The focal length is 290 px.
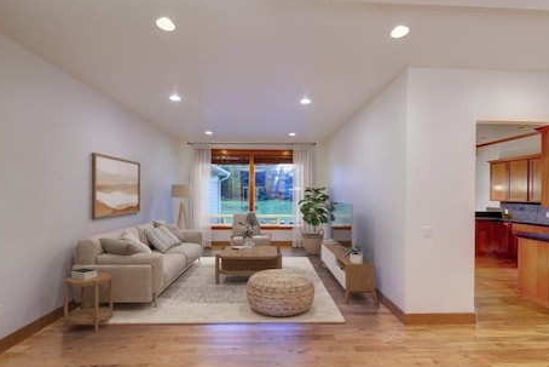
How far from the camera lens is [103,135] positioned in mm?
4191

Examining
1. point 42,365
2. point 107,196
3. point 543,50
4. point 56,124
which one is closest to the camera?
point 42,365

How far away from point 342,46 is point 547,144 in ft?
9.71

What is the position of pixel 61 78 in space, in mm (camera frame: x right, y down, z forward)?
(-2405, -1173, 3378)

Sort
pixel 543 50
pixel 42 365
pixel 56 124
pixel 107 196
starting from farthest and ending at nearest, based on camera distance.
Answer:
1. pixel 107 196
2. pixel 56 124
3. pixel 543 50
4. pixel 42 365

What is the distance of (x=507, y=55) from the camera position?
291cm

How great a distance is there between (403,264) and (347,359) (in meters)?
1.24

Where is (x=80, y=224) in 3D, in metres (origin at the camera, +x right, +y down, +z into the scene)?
(-2.46, 0.53, 3.71)

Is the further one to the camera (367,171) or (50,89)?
(367,171)

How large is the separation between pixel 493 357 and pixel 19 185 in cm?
460

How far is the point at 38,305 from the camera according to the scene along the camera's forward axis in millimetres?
2969

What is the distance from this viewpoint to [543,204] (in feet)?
12.0

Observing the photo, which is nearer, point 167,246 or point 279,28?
point 279,28

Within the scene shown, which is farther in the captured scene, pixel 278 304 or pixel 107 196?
pixel 107 196

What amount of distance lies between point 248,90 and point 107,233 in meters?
2.77

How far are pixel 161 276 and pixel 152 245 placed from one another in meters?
1.28

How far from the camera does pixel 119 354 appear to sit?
252 centimetres

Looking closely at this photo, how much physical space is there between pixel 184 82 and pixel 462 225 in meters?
3.57

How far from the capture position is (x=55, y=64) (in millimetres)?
3240

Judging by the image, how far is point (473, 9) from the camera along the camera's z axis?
2197mm

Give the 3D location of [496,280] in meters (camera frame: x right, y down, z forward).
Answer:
(3.70, 1.63, 4.82)

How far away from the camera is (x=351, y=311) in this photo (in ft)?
11.4

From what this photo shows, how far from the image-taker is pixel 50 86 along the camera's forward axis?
3.22m
